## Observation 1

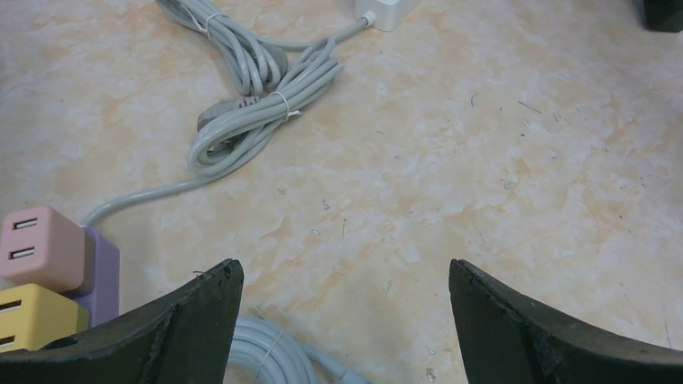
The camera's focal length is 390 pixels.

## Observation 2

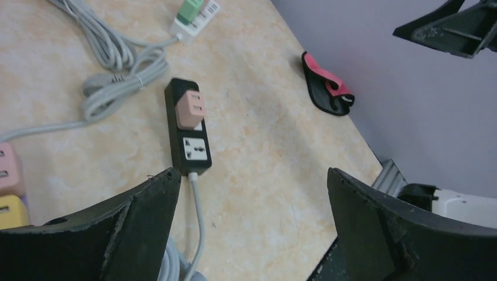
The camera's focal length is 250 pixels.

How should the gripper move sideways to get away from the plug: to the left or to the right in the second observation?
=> right
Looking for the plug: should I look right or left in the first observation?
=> left
